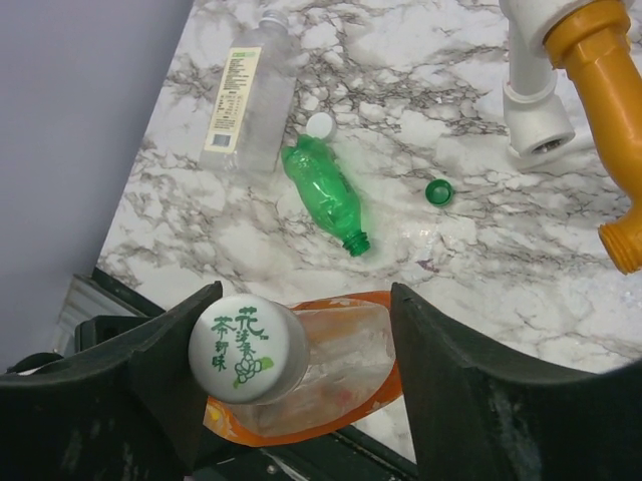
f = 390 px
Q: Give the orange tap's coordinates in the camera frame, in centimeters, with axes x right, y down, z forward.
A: 9.7, -7.3, 14.3
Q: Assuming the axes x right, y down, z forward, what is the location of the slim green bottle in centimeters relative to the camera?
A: 0.8, -5.0, 45.1
